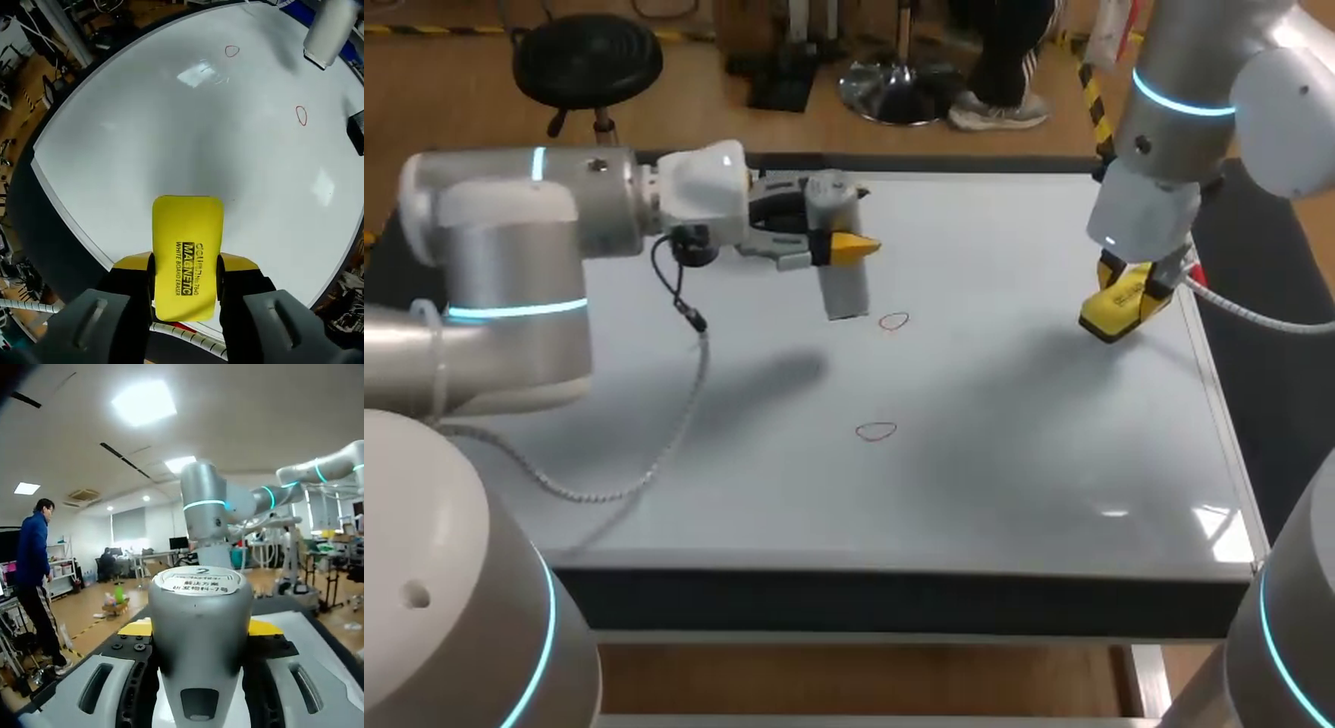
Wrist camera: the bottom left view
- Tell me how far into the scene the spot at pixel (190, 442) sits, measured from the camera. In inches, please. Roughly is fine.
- 89 in.
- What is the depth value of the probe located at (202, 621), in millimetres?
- 63 mm.
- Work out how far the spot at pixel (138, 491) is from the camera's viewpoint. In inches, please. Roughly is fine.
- 161 in.
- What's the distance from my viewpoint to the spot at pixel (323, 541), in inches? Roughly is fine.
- 122 in.
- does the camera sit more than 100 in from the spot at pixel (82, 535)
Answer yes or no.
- Yes.
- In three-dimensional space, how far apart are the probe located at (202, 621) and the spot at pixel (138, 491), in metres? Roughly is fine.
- 4.47 m.
